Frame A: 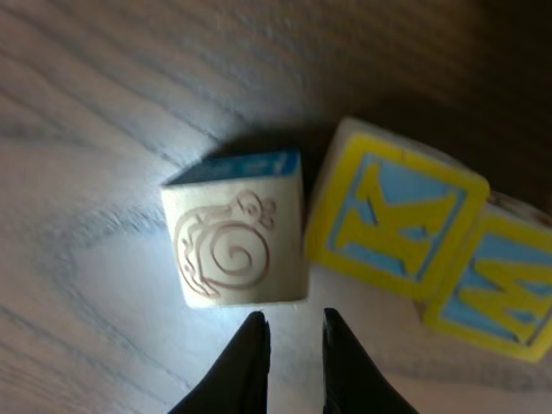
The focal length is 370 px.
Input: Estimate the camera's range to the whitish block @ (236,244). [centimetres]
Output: around 8.4 cm
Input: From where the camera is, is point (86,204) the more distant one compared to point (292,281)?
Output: yes
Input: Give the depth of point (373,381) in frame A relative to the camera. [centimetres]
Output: around 6.2 cm
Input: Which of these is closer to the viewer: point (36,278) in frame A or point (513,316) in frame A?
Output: point (513,316) in frame A
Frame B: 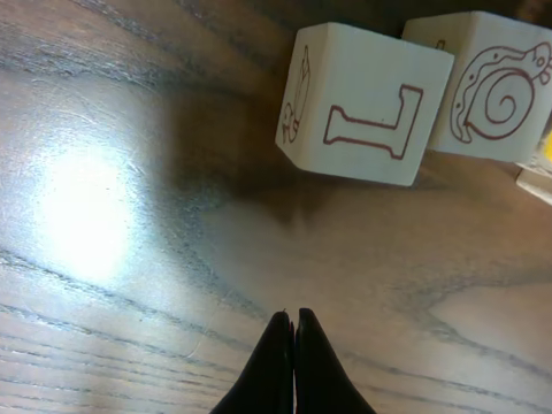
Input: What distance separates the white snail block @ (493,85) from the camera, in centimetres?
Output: around 8.2 cm
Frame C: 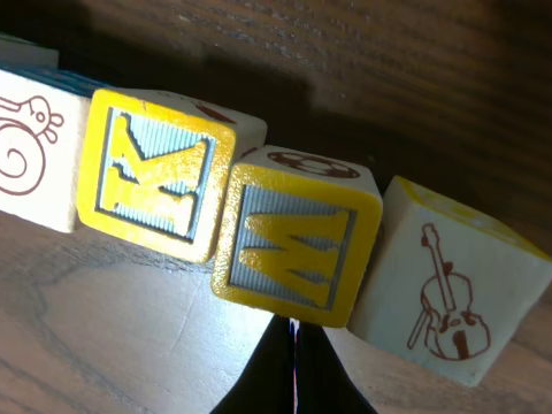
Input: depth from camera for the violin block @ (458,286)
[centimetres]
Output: around 6.9 cm
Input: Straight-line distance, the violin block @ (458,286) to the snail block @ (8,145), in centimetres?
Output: around 9.5 cm
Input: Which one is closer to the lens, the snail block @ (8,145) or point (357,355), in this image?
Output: the snail block @ (8,145)
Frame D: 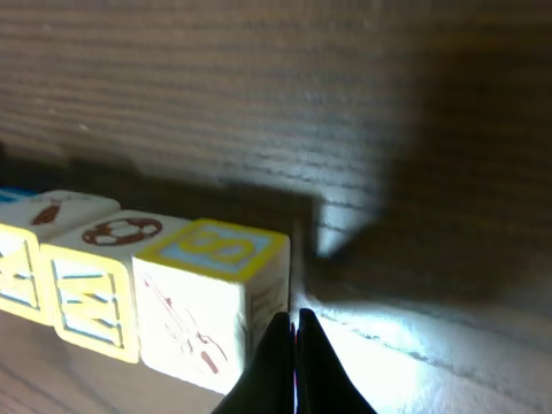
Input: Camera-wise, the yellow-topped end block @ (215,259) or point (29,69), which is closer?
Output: the yellow-topped end block @ (215,259)
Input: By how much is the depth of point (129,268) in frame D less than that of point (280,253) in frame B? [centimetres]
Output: 3.6 cm
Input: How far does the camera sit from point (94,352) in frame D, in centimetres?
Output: around 15.5 cm
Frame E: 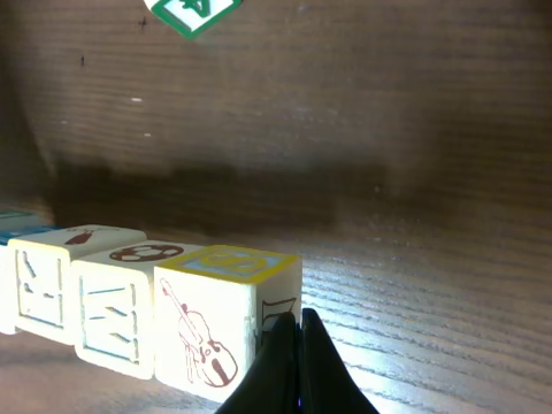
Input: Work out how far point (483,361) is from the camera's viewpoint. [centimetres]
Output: around 13.4 cm
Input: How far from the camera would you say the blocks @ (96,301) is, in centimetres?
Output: around 10.1 cm
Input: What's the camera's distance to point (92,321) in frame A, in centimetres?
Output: around 13.3 cm
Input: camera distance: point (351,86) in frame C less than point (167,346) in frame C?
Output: yes
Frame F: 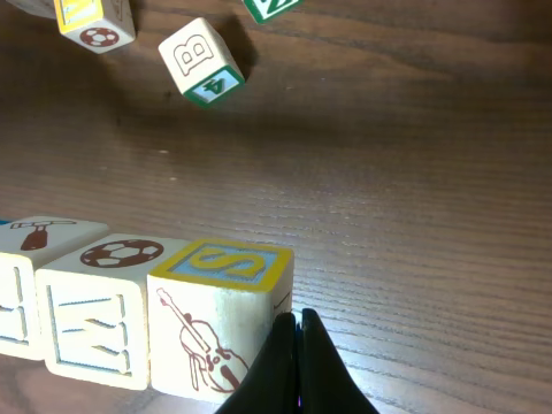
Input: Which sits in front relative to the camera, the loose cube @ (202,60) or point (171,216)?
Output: the loose cube @ (202,60)
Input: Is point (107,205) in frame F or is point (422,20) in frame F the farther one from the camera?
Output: point (107,205) in frame F
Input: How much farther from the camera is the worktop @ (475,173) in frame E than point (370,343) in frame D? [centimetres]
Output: 2.9 cm
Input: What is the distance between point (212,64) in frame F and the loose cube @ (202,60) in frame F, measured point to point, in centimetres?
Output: around 0.6 cm
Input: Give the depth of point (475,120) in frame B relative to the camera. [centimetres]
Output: around 8.4 cm
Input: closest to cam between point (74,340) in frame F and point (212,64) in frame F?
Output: point (74,340) in frame F
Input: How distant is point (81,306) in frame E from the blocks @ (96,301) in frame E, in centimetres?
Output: around 0.6 cm
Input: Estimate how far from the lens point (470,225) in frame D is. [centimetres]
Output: around 8.4 cm
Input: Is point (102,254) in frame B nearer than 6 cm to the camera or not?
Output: no
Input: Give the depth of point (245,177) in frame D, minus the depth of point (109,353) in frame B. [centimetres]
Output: -2.3 cm
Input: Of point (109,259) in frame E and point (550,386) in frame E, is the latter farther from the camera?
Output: yes
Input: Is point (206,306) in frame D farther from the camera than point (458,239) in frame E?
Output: no
